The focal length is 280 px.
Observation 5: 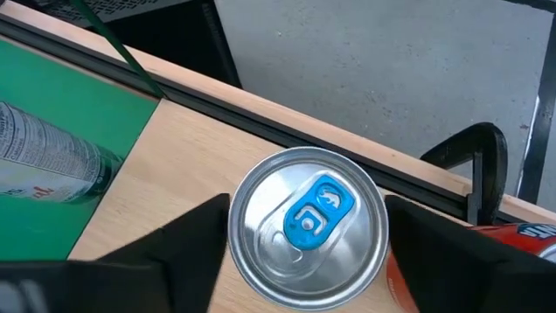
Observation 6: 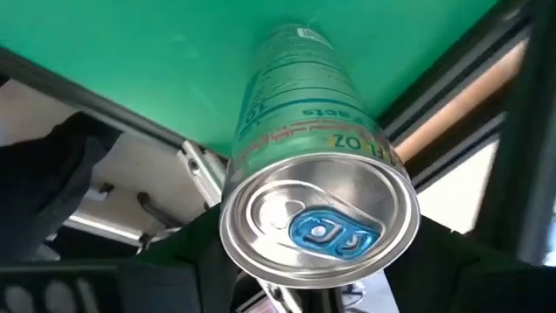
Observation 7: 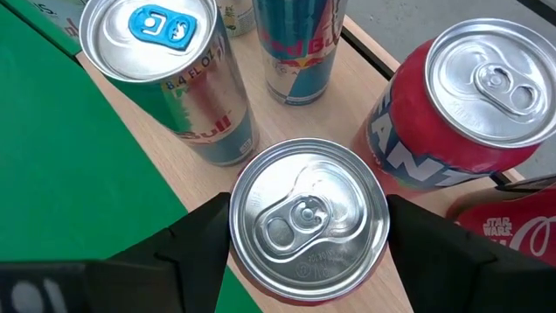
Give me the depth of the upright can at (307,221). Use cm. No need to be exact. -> 9 centimetres
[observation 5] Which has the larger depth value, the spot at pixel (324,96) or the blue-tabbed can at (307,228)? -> The spot at pixel (324,96)
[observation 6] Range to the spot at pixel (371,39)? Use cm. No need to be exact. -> 18 centimetres
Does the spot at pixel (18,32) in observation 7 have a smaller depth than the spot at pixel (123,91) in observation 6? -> No
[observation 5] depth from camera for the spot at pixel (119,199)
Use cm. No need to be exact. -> 23 centimetres
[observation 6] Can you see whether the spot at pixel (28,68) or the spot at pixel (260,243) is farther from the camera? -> The spot at pixel (28,68)
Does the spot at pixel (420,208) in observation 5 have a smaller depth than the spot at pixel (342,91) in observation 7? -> Yes
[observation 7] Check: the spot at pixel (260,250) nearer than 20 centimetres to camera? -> Yes
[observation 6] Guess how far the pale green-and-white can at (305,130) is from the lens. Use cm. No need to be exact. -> 7 centimetres
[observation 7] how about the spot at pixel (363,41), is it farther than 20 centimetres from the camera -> Yes
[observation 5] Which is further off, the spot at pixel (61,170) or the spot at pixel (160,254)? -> The spot at pixel (61,170)
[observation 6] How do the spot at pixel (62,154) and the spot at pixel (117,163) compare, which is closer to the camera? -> The spot at pixel (62,154)
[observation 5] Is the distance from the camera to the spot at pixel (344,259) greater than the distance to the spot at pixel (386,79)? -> No
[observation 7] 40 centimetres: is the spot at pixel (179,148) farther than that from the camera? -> No
